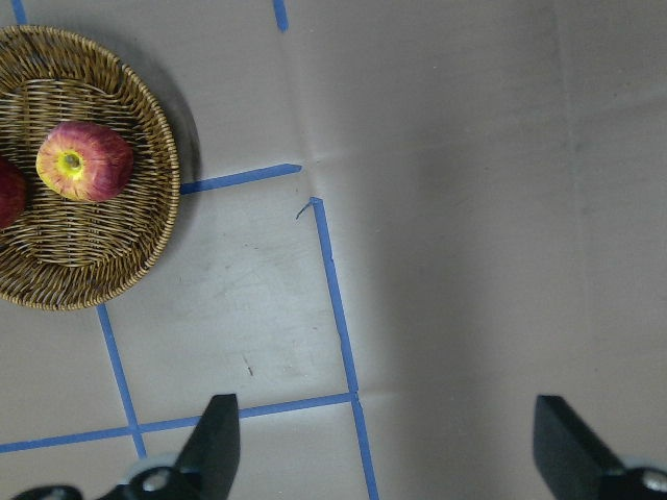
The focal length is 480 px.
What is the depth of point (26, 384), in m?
0.506
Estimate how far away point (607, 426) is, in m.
0.484
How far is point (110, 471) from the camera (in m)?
0.520
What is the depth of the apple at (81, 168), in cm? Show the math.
Actual span ≈ 6.9 cm
Opposite edges: (67, 196), (103, 126)
Apparent span = √((103 − 67)² + (196 − 126)²) = 79 px
Depth = focal length × actual span ÷ apparent span = 480 × 6.9 ÷ 79 = 41.9 cm
